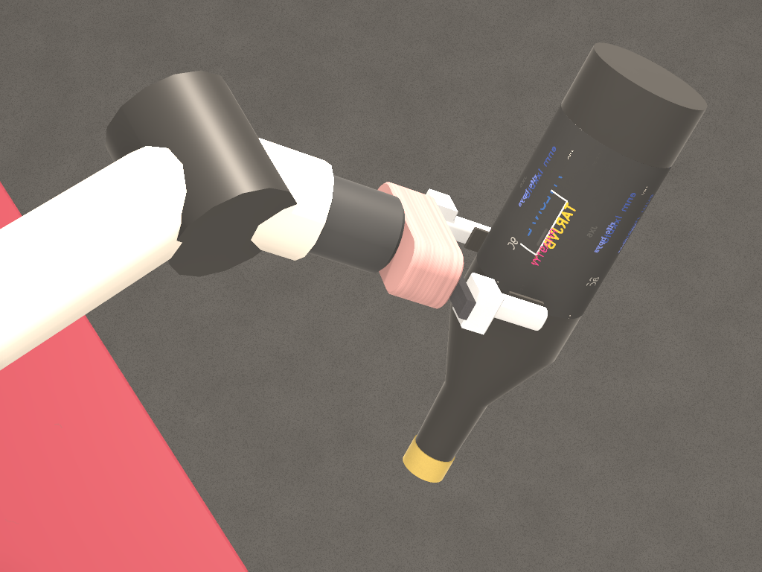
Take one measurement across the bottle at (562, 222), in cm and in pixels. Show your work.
Actual size ≈ 30.6 cm
Edge pixels: (413, 474), (657, 64)
Size in pixels = sqrt((657 - 413)^2 + (474 - 64)^2) = 477 px
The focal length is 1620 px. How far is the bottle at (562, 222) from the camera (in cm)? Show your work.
Distance = focal length * actual size / size in pixels = 1620 * 30.6 / 477 = 103.9 cm
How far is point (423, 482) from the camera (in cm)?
212.6
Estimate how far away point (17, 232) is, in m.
0.83
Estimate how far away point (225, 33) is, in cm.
242.9
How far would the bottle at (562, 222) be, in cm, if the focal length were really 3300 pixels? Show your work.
Distance = focal length * actual size / size in pixels = 3300 * 30.6 / 477 = 211.7 cm
